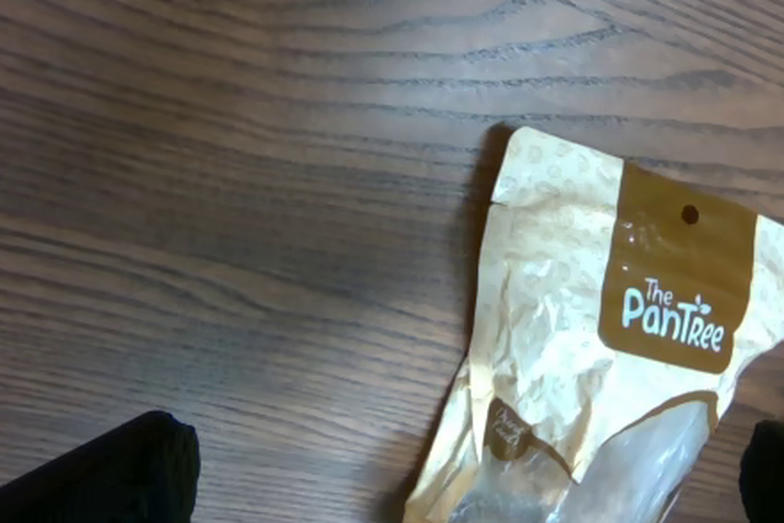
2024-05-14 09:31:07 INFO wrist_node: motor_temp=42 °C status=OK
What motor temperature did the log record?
The log recorded a motor temperature of 42 °C.
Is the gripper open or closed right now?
It is open.
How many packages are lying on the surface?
There is one package.
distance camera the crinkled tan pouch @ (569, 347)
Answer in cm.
20 cm
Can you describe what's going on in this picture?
A crinkled cream and brown food pouch with a clear window lies on a dark wood-grain surface, toward the right side of the view. Its label reads "The PanTree". Two black gripper fingers show at the lower left and lower right edges.
